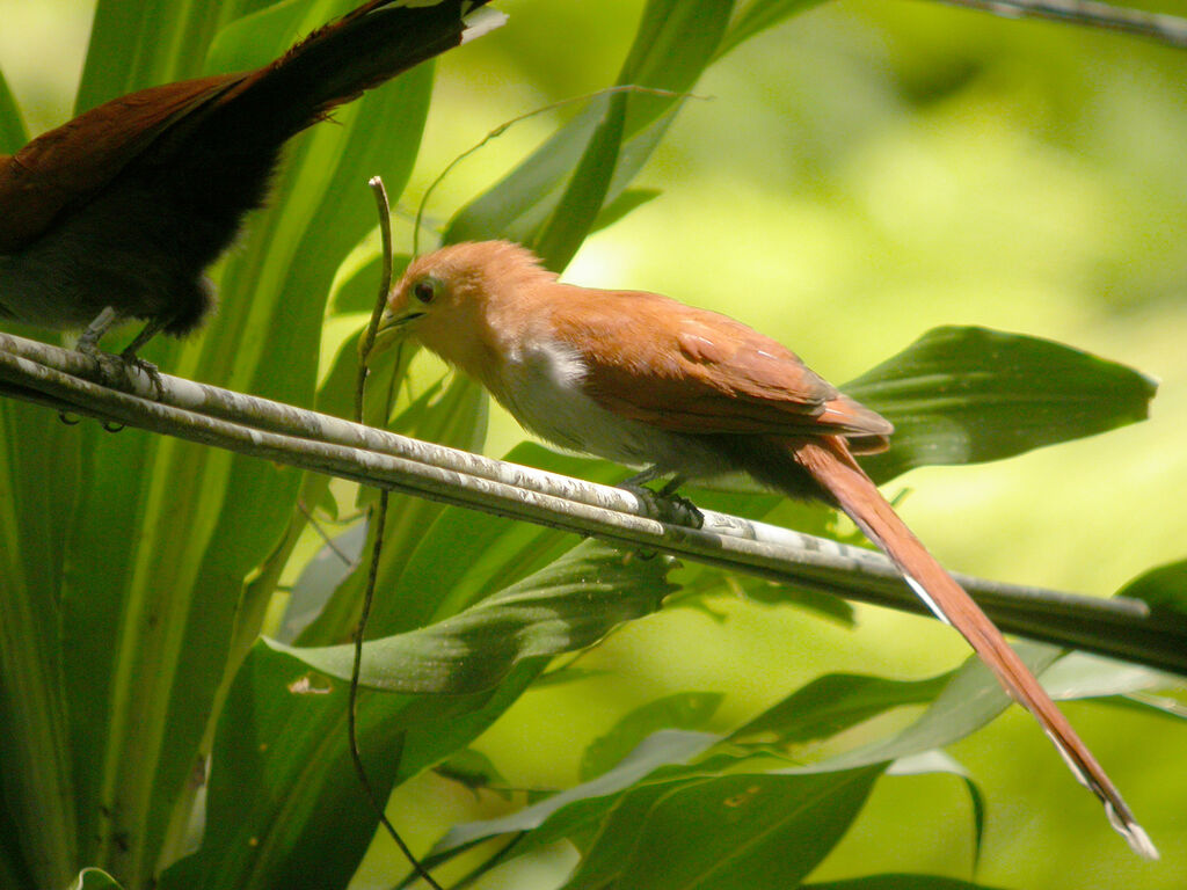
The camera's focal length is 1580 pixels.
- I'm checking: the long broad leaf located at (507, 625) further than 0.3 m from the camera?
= Yes.
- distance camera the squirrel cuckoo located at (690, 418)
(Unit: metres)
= 0.684
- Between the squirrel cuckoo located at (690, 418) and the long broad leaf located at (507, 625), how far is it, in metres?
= 0.119
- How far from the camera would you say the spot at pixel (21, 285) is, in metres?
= 0.616
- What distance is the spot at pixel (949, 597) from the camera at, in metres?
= 0.608
